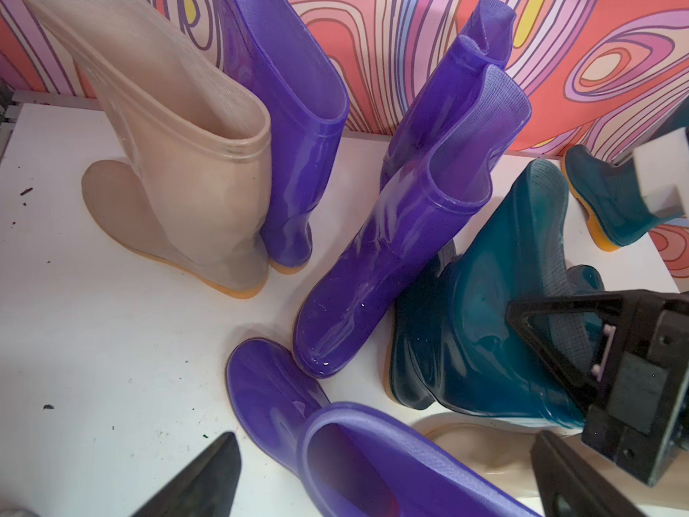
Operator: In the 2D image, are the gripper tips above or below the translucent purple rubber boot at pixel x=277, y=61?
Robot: The gripper tips appear below the translucent purple rubber boot at pixel x=277, y=61 in the 2D image.
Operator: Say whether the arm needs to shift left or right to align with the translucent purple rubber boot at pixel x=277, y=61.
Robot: Should be left.
